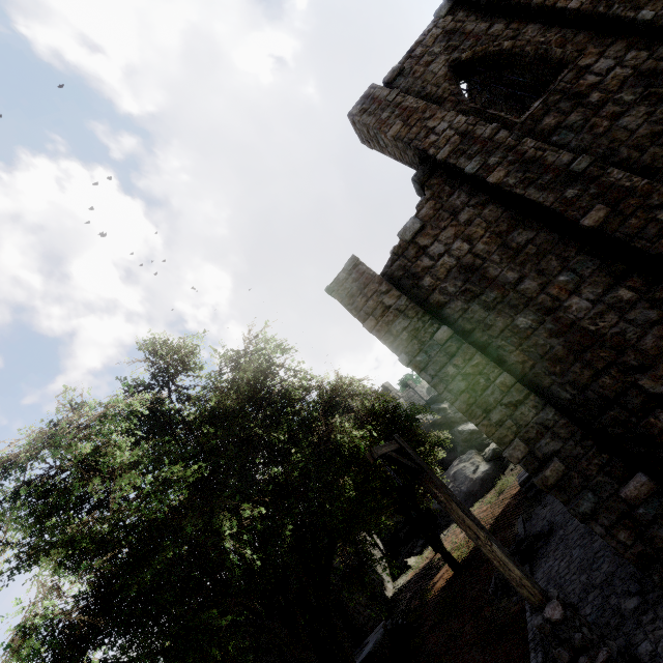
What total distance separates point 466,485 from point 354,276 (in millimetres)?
28495

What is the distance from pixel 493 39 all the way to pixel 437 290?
25.2 ft

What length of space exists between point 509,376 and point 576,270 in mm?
2759

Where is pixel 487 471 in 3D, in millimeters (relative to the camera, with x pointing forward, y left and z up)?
(29281, -13771, -12399)

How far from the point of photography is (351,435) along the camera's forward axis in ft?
32.1

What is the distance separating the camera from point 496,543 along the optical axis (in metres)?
6.00

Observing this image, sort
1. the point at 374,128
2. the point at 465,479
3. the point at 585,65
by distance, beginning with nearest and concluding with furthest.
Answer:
the point at 585,65 < the point at 374,128 < the point at 465,479

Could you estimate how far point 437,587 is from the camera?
18.4 meters

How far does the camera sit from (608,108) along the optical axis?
766 cm

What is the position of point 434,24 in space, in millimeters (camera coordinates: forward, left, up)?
(10727, -3335, 9939)

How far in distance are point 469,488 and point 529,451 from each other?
2731 cm

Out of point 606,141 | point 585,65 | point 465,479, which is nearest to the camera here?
point 606,141

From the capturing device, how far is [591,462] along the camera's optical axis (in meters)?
6.17

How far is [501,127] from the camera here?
8367 millimetres

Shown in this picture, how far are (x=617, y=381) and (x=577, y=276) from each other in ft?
7.56

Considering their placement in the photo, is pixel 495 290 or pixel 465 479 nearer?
pixel 495 290

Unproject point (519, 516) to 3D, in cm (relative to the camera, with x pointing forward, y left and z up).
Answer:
(1719, -975, -959)

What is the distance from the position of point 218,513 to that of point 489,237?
8983 millimetres

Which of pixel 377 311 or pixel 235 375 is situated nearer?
pixel 377 311

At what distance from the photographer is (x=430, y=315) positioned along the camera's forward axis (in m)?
8.16

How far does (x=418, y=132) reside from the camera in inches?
377

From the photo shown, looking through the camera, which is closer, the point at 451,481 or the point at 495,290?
the point at 495,290

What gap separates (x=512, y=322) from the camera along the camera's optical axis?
7.54 m
